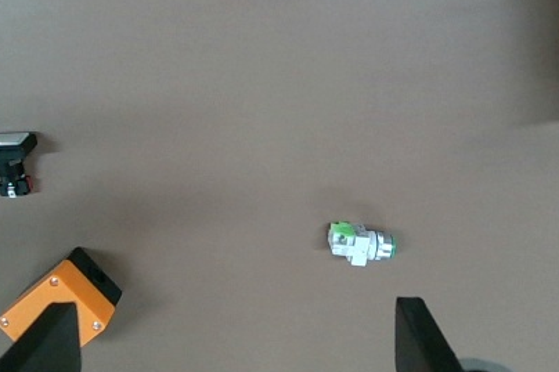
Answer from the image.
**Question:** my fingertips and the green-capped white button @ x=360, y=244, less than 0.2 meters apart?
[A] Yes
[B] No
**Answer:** [B] No

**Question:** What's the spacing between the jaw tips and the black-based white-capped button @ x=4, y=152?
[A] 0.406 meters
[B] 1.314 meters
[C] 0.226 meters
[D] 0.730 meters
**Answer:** [A] 0.406 meters

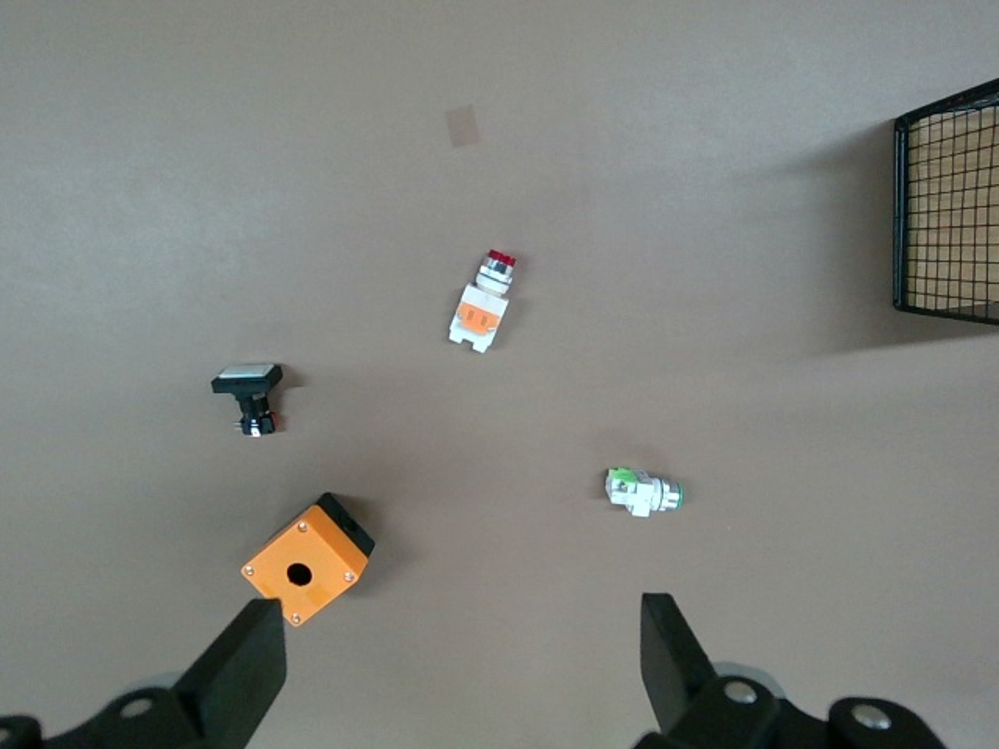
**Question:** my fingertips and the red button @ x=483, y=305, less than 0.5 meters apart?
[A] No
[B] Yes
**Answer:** [B] Yes

